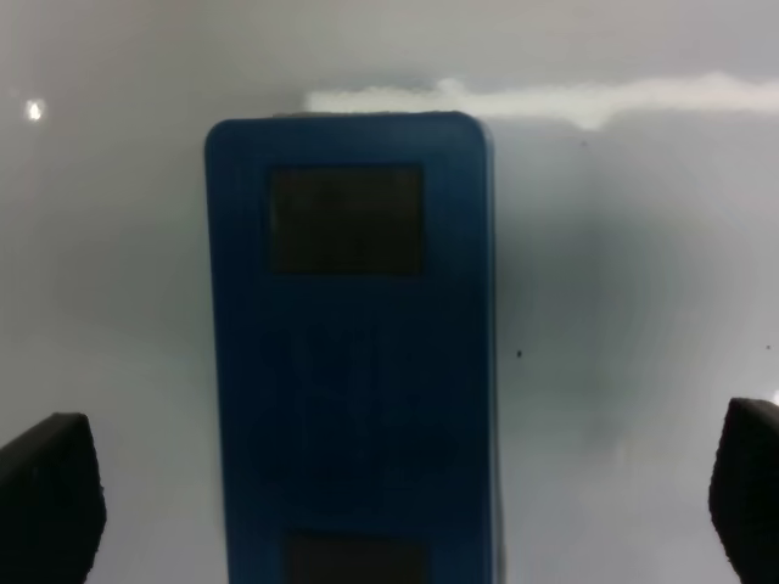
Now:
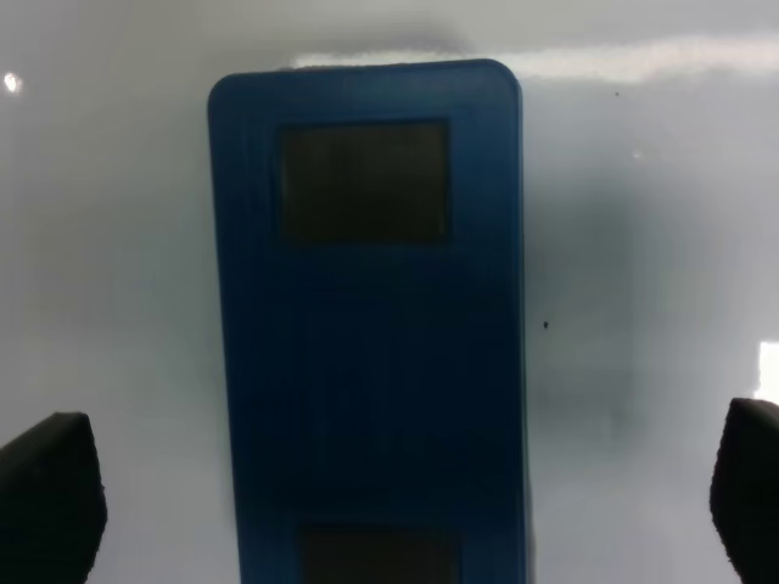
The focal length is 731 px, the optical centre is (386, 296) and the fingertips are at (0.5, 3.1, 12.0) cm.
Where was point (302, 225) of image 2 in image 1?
[287, 256]
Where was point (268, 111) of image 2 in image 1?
[258, 153]
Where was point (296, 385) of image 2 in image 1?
[278, 402]
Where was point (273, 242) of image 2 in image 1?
[260, 271]
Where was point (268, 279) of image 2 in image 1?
[255, 304]
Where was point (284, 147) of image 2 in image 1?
[272, 185]
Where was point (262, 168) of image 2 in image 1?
[251, 204]
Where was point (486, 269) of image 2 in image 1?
[454, 297]
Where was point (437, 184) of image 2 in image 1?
[412, 222]
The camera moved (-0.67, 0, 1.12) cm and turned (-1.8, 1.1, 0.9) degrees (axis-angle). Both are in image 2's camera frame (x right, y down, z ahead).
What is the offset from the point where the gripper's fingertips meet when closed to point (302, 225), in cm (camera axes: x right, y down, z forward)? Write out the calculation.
Match in image 1: (287, 256)
Lens distortion: small
Corrected for the turn = (287, 256) rotated by (1.8, -1.1, -0.9) degrees = (272, 234)
Parallax in x = 272 − 302 = -30 px
Pixels from centre = 272 − 386 = -114 px
Depth = (focal length × move right − pixels from centre × move ahead) ÷ parallax = (731 × (-0.67) − (-114) × 1.12) ÷ (-30) = (-489.77 − (-127.68)) ÷ (-30) = -362.09 ÷ (-30) = 12.1 cm
Right of the camera = (x − centre x) × depth ÷ focal length = (302 − 386) × 12.1 ÷ 731 = -1.4 cm
Down from the camera = (y − centre y) × depth ÷ focal length = (225 − 296) × 12.1 ÷ 731 = -1.2 cm
Offset = (right, down, depth) − fingertips = (-1.4, -1.2, 12.1) − (0.5, 3.1, 12.0) = (-1.9, -4.3, 0.1) cm
Is that point where the fingertips would close? no
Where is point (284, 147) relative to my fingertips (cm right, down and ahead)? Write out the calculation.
Match in image 1: (272, 185)
Lens distortion: small
Corrected for the turn = (272, 185) rotated by (1.8, -1.1, -0.9) degrees = (255, 163)
Parallax in x = 255 − 284 = -29 px
Pixels from centre = 255 − 386 = -131 px
Depth = (focal length × move right − pixels from centre × move ahead) ÷ parallax = (731 × (-0.67) − (-131) × 1.12) ÷ (-29) = (-489.77 − (-146.72)) ÷ (-29) = -343.05 ÷ (-29) = 11.8 cm
Right of the camera = (x − centre x) × depth ÷ focal length = (284 − 386) × 11.8 ÷ 731 = -1.6 cm
Down from the camera = (y − centre y) × depth ÷ focal length = (147 − 296) × 11.8 ÷ 731 = -2.4 cm
Offset = (right, down, depth) − fingertips = (-1.6, -2.4, 11.8) − (0.5, 3.1, 12.0) = (-2.1, -5.5, -0.2) cm
Is that point where the fingertips would close? no
